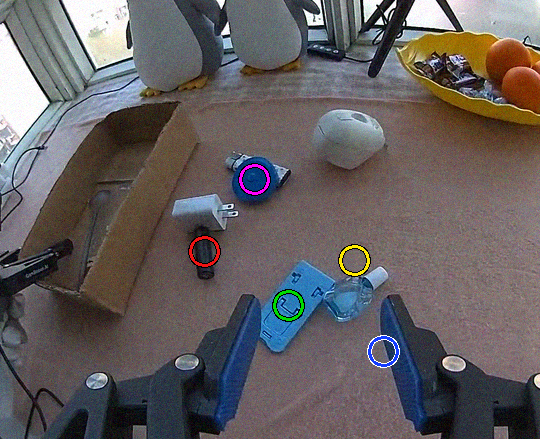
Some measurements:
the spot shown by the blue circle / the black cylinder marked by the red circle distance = 7 inches
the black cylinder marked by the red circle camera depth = 12 inches
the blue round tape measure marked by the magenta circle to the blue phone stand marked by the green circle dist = 5 inches
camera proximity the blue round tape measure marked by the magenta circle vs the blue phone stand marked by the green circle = The blue phone stand
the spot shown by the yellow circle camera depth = 10 inches
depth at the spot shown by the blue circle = 8 inches
